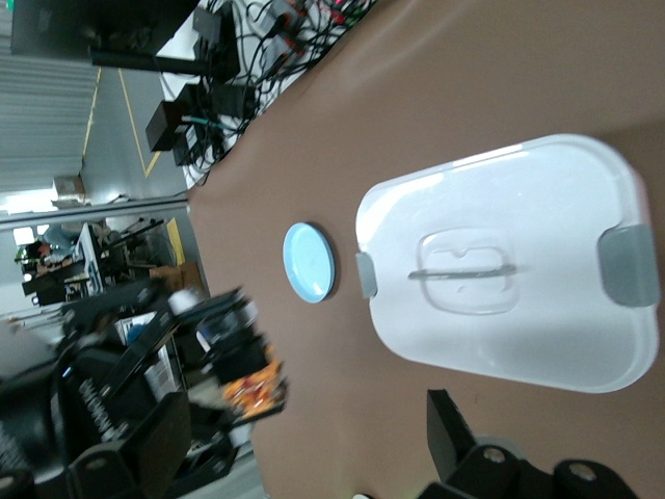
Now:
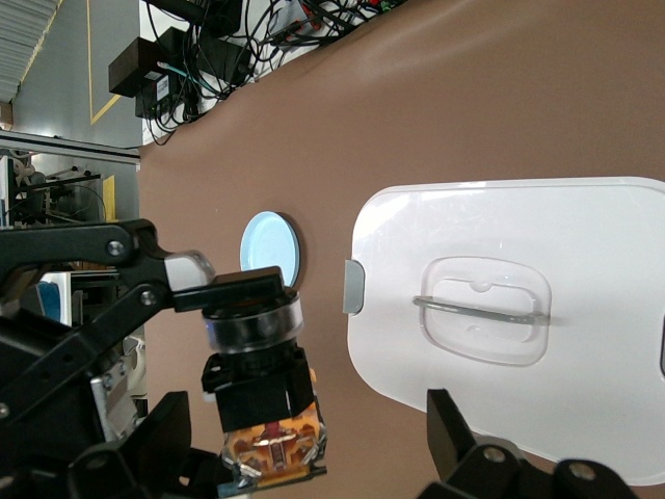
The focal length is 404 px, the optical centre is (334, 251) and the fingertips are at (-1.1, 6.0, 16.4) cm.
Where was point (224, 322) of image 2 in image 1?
[211, 324]
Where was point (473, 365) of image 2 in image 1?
[469, 319]
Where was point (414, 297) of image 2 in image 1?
[411, 273]
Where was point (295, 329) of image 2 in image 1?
[252, 320]
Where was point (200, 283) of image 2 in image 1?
[190, 306]
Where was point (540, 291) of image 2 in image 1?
[504, 246]
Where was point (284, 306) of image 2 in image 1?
[242, 307]
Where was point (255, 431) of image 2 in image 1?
[238, 383]
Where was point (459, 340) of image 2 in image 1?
[454, 301]
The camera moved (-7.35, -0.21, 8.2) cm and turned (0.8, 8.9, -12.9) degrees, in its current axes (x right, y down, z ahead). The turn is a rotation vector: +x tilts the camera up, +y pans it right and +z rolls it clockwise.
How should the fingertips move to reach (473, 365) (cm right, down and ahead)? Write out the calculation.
Same point in image 1: (469, 319)
Lens distortion: small
Corrected for the turn = (469, 319) rotated by (-0.8, -8.9, 12.9) degrees = (385, 343)
Disparity in x = 385 - 473 = -88 px
Pixels from centre = 385 - 334 = 51 px
Depth = (focal length × move right - pixels from centre × move ahead) / disparity = (404 × (-7.35) - 51 × 8.2) / (-88) = (-2969.4 - 418.2) / (-88) = -3387.6 / (-88) = 38.5 cm
Right of the camera = (x - centre x) × depth / focal length = (473 - 334) × 38.5 / 404 = 13.2 cm
Down from the camera = (y - centre y) × depth / focal length = (365 - 251) × 38.5 / 404 = 10.9 cm
From the fingertips = (right, down, depth) - fingertips = (13.2, 10.9, 38.5) - (-1.1, 6.0, 16.4) = (14.3, 4.9, 22.1) cm
Between the fingers? no
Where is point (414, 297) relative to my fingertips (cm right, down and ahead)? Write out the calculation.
Same point in image 1: (411, 273)
Lens distortion: small
Corrected for the turn = (411, 273) rotated by (-0.8, -8.9, 12.9) degrees = (341, 288)
Disparity in x = 341 - 414 = -73 px
Pixels from centre = 341 - 334 = 7 px
Depth = (focal length × move right - pixels from centre × move ahead) / disparity = (404 × (-7.35) - 7 × 8.2) / (-73) = (-2969.4 - 57.4) / (-73) = -3026.8 / (-73) = 41.5 cm
Right of the camera = (x - centre x) × depth / focal length = (414 - 334) × 41.5 / 404 = 8.2 cm
Down from the camera = (y - centre y) × depth / focal length = (297 - 251) × 41.5 / 404 = 4.7 cm
From the fingertips = (right, down, depth) - fingertips = (8.2, 4.7, 41.5) - (-1.1, 6.0, 16.4) = (9.3, -1.3, 25.1) cm
Between the fingers? no
